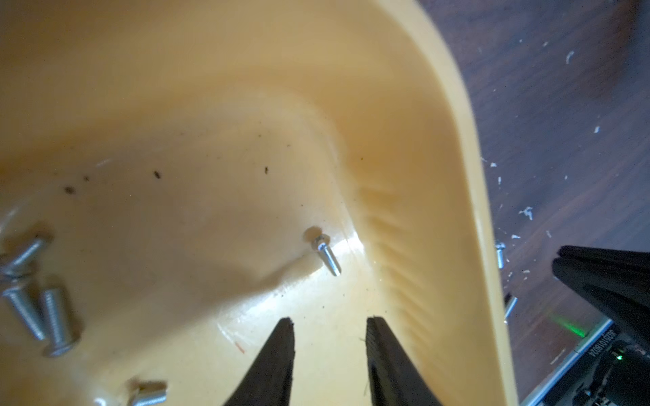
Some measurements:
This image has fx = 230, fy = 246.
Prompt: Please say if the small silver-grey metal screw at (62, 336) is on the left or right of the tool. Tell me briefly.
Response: Easy: left.

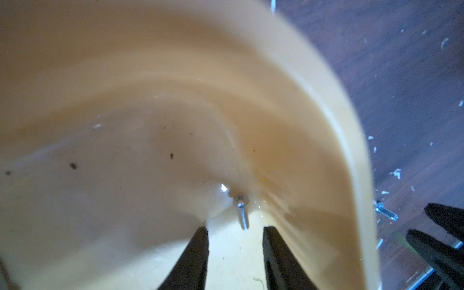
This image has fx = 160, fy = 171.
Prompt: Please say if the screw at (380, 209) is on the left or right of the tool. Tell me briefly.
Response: Easy: right.

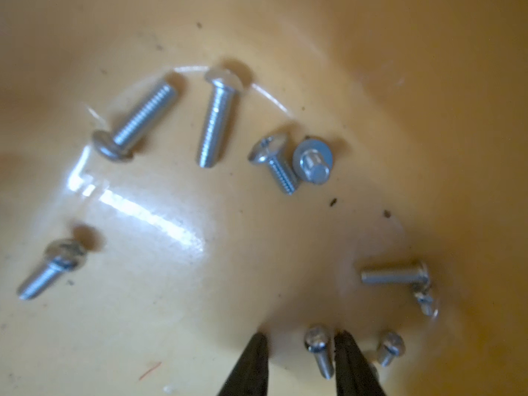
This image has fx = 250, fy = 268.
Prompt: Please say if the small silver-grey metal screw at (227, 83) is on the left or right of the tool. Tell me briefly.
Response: Easy: left.

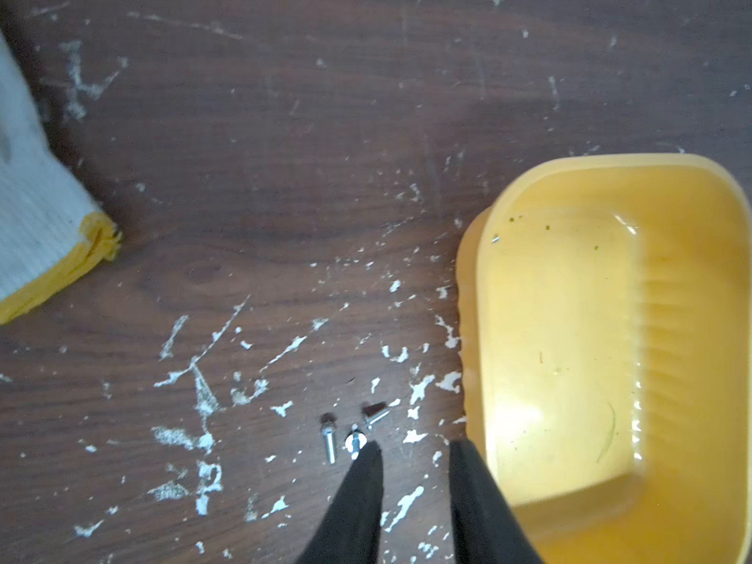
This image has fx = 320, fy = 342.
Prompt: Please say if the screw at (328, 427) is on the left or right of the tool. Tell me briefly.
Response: Easy: left.

